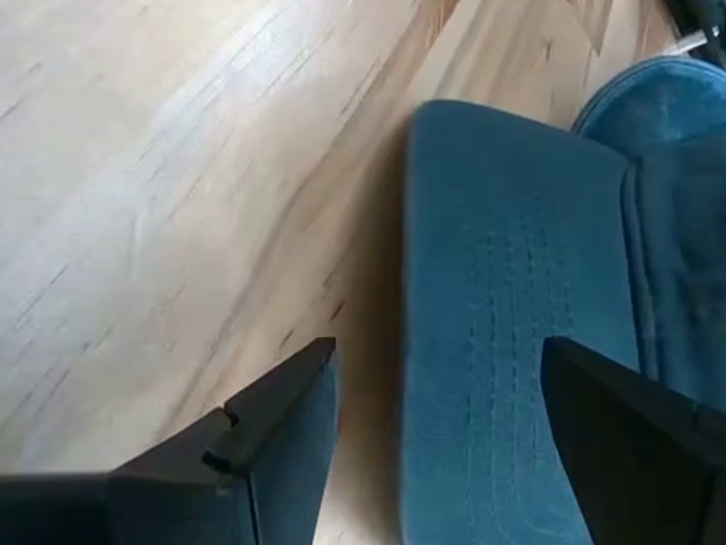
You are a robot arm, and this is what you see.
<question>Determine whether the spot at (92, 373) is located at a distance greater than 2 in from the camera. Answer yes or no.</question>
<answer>yes</answer>
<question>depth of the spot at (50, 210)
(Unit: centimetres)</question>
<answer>9.3</answer>
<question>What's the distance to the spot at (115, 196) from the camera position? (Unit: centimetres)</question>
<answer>10.1</answer>
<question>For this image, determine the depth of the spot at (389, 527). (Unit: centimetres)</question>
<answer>13.0</answer>
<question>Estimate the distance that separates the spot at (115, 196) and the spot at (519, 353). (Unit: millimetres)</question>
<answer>97</answer>
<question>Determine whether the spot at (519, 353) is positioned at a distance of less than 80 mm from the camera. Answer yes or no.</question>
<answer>no</answer>
